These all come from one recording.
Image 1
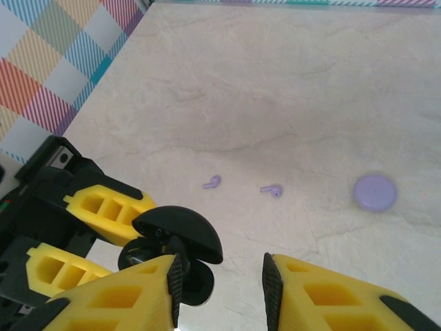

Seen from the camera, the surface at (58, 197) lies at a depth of 14 centimetres.
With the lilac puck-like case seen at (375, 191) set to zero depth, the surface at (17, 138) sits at 29 centimetres.
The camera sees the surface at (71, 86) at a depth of 70 centimetres.
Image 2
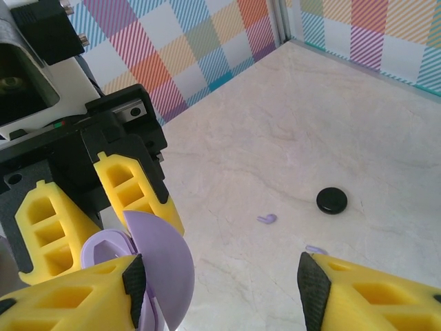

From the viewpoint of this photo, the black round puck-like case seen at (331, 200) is 45 centimetres away.
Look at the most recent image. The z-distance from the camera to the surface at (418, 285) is 7 centimetres.
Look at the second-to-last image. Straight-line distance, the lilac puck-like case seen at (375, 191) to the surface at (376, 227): 5 centimetres.
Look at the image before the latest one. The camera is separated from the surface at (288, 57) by 50 centimetres.
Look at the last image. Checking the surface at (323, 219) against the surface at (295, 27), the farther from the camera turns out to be the surface at (295, 27).
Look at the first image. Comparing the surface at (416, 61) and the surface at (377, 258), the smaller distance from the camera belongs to the surface at (377, 258).
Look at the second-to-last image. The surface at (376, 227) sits 35 centimetres from the camera.
